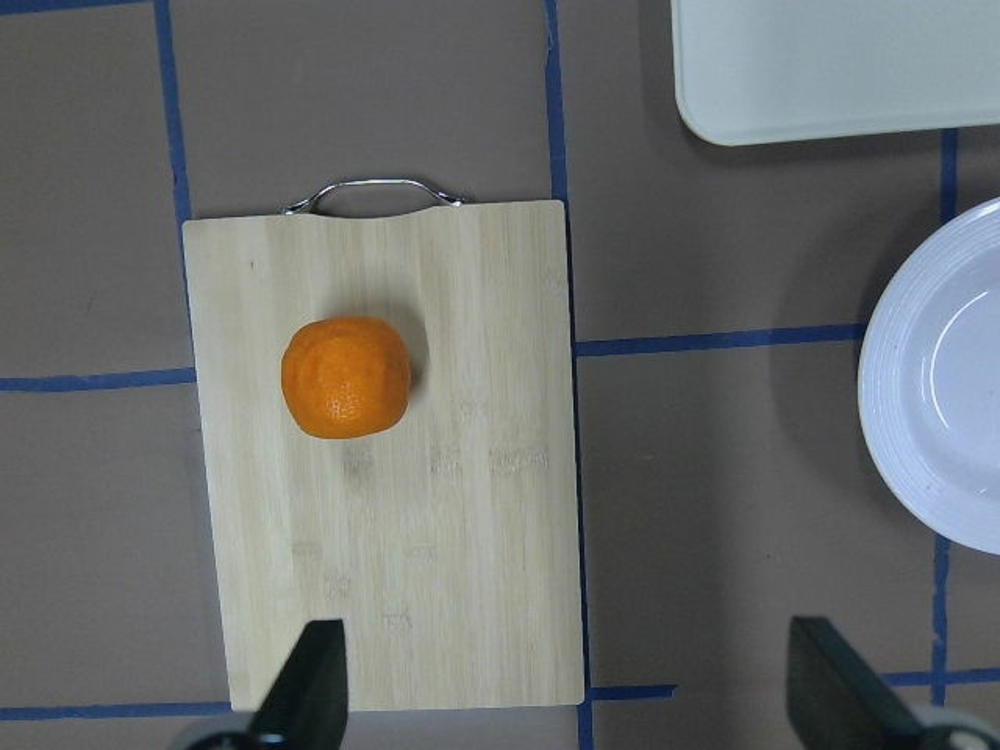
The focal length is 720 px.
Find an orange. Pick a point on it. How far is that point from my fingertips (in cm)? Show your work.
Where the fingertips would meet: pixel (560, 637), depth ≈ 16.0 cm
Orange: pixel (347, 377), depth ≈ 39.3 cm
Forward = object depth - fingertip depth = 39.3 - 16.0 = 23.3 cm
Right of the fingertips ≈ -9.7 cm
Down from the fingertips ≈ -5.8 cm
Distance = sqrt(forward^2 + right^2 + down^2) = sqrt(23.3^2 + (-9.7)^2 + (-5.8)^2) = 25.9 cm
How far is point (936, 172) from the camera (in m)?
0.447
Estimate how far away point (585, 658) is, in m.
0.493
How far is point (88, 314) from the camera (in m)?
0.474
